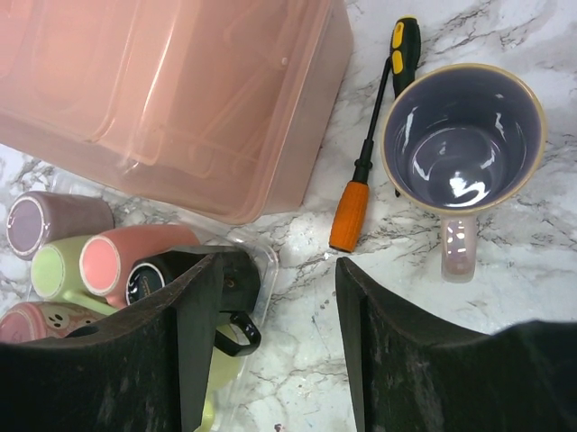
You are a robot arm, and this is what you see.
If the mauve mug at pixel 465,130 were slid right in the camera's view with the gripper held still, would the two get closer?
Options: no | yes
no
If this photo were mirrored by mistake, on which side of the mauve mug at pixel 465,130 would the pink mug at pixel 109,256 appear, right or left?
Options: left | right
right
If you pan a magnifier downward starting at the photo's top edge, which of the mauve mug at pixel 465,130 or the pink mug at pixel 109,256 does it pass over first?
Options: the mauve mug | the pink mug
the mauve mug
If the photo were flipped upside down, which of the mauve mug at pixel 465,130 or the pink mug at pixel 109,256 would end up nearer the bottom edge?
Options: the pink mug | the mauve mug
the mauve mug
